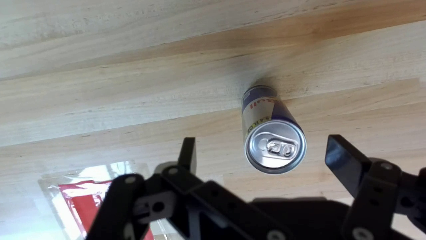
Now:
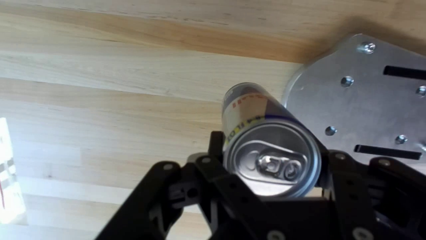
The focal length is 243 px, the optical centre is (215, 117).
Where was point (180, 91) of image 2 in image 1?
[320, 86]
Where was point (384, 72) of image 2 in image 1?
out of view
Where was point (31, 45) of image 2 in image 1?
[161, 85]
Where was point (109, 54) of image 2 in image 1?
[239, 70]
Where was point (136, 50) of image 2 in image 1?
[265, 57]
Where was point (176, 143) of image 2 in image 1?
[323, 144]
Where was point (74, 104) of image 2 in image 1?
[210, 131]
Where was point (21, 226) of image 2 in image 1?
out of view
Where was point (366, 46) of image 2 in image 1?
out of view
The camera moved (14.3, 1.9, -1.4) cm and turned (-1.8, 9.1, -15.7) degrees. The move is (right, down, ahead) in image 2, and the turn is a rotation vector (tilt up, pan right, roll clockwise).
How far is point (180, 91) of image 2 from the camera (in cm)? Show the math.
In image 1: (320, 86)
Lens distortion: small
With the camera's turn undone = (320, 86) rotated by (1.8, -9.1, 15.7) degrees = (283, 103)
Shift in x = 283 - 180 = 103 px
Pixels from centre = 283 - 215 = 68 px
Depth = (focal length × move right - pixels from centre × move ahead) / shift = (243 × 14.3 - 68 × (-1.4)) / 103 = (3474.9 - (-95.2)) / 103 = 3570.1 / 103 = 34.7 cm
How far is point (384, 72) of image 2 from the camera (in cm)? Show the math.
In image 1: out of view, so can't triangulate
Depth by eye ≈ 31.3 cm
